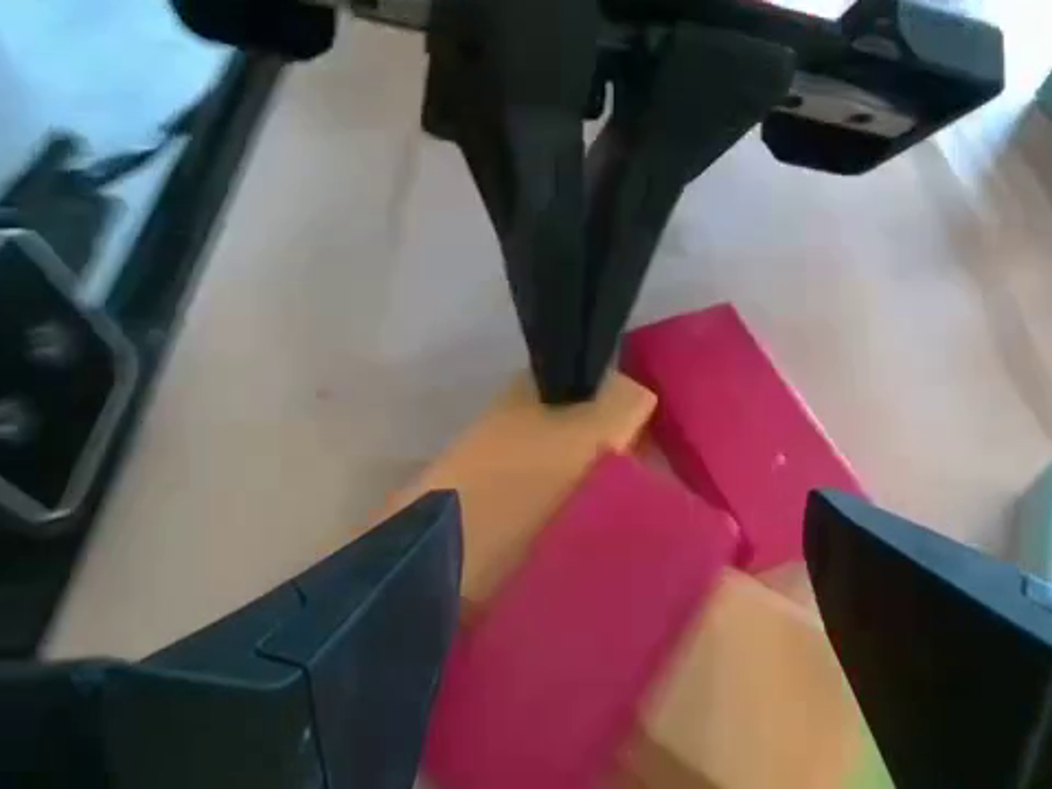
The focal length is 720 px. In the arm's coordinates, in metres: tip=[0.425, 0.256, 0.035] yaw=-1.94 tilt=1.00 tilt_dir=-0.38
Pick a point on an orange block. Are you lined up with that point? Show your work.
Orange block: at (513, 463)
Going straight down, the gripper lands at: (637, 558)
Offset right in the picture ≈ -0.023 m
Offset up in the picture ≈ 0.022 m
Picture right, in the arm's axes = (cos(yaw), sin(yaw)) = (cos(-1.94), sin(-1.94)) = (-0.361, -0.933)
Picture up, in the arm's axes = (-sin(yaw), cos(yaw)) = (0.933, -0.361)
Move = offset right × picture right + offset up × picture up = -0.023 × (-0.361, -0.933) + 0.022 × (0.933, -0.361) = (0.029, 0.014) m
Target = tip + move = (0.425, 0.256) + (0.029, 0.014) = (0.454, 0.270) m
Distance to move = √(0.029² + 0.014²) = 0.032 m
Lined up (within 0.02 m)? 0.032 ≥ 0.02, so no
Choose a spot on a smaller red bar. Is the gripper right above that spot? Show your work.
Smaller red bar: at (557, 658)
Going straight down, the gripper lands at: (637, 558)
Offset right in the picture ≈ -0.014 m
Offset up in the picture ≈ -0.017 m
Picture right, in the arm's axes = (cos(yaw), sin(yaw)) = (cos(-1.94), sin(-1.94)) = (-0.361, -0.933)
Picture up, in the arm's axes = (-sin(yaw), cos(yaw)) = (0.933, -0.361)
Move = offset right × picture right + offset up × picture up = -0.014 × (-0.361, -0.933) + (-0.017) × (0.933, -0.361) = (-0.011, 0.019) m
Target = tip + move = (0.425, 0.256) + (-0.011, 0.019) = (0.414, 0.275) m
Distance to move = √((-0.011)² + 0.019²) = 0.022 m
Lined up (within 0.02 m)? 0.022 ≥ 0.02, so no
